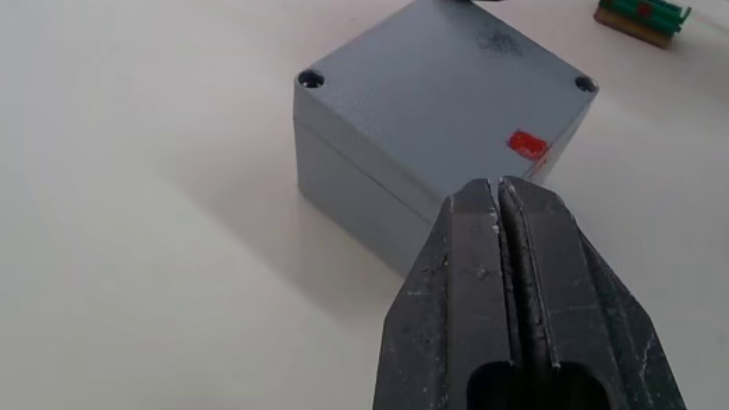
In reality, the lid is 0.071 m wide.
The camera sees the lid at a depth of 0.177 m.
